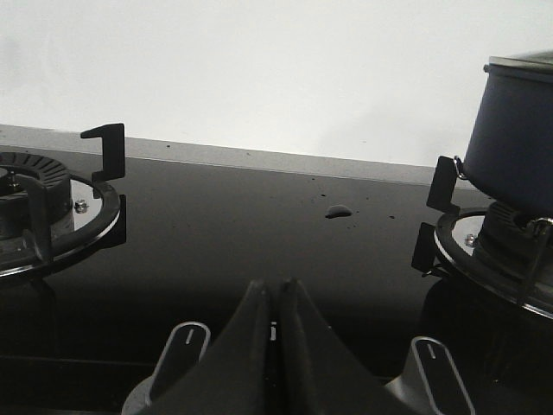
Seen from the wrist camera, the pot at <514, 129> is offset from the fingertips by 15.6 cm right.
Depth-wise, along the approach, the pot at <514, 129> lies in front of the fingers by 17.4 cm.
